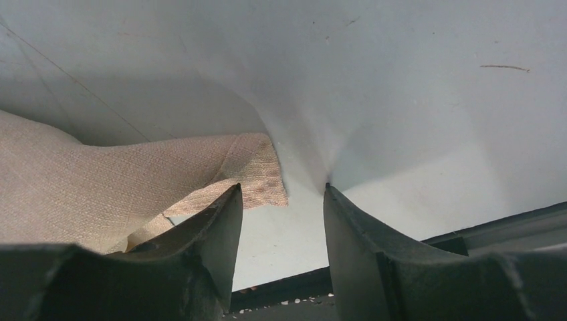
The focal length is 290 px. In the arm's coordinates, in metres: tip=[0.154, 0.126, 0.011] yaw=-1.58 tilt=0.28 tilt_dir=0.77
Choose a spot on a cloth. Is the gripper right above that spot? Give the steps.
Cloth: at (93, 196)
Where the gripper would land: (284, 189)
Gap right in the picture ≈ -0.071 m
Gap up in the picture ≈ 0.022 m (measured parallel to the ground, though from here the point appears below the landing spot)
Picture right, in the arm's axes = (cos(yaw), sin(yaw)) = (cos(-1.58), sin(-1.58)) = (-0.009, -1.000)
Picture up, in the arm's axes = (-sin(yaw), cos(yaw)) = (1.000, -0.009)
Move = gap right * picture right + gap up * picture up = -0.071 * (-0.009, -1.000) + 0.022 * (1.000, -0.009) = (0.023, 0.071) m
Goal = tip + move = (0.154, 0.126) + (0.023, 0.071) = (0.177, 0.197) m
Distance to move = sqrt(0.023^2 + 0.071^2) = 0.075 m
Lined up (within 0.02 m)? 0.075 >= 0.02, so no
